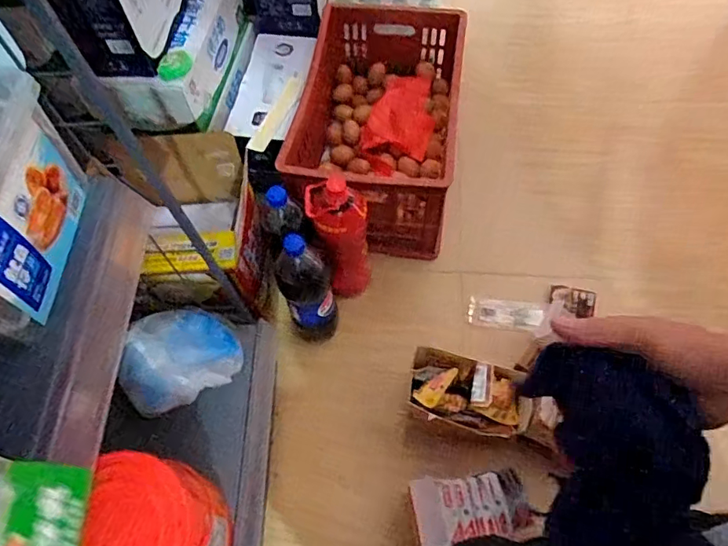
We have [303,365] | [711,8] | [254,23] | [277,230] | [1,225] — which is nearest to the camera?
[1,225]

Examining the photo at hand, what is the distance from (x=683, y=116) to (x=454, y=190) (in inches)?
22.12

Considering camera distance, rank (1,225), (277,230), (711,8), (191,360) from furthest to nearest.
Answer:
(711,8), (277,230), (191,360), (1,225)

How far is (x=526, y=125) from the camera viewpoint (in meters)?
1.186

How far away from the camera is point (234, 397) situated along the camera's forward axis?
29.80 inches

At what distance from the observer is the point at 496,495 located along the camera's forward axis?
2.414 feet

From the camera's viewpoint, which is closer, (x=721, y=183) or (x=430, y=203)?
(x=430, y=203)

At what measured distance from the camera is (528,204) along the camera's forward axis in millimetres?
1118

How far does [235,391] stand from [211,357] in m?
0.070

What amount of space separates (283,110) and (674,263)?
0.850 metres

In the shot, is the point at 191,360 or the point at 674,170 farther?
the point at 674,170

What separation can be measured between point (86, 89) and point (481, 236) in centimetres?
78.0

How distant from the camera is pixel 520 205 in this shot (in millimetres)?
1116

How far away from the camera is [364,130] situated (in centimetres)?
111.7

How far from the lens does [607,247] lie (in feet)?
3.483

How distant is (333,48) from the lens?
1.095 metres

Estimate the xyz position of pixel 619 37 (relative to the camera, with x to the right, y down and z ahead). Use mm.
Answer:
(604, -558, 1181)

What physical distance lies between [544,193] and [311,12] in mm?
629

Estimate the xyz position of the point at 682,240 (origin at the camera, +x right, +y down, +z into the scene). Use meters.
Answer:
(0.663, -0.069, 1.050)

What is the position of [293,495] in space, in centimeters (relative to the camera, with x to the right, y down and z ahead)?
(-11.7, 36.8, 84.3)

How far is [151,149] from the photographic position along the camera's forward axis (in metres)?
0.786

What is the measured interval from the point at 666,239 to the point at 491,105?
0.479 meters

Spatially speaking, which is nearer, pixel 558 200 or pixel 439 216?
pixel 439 216
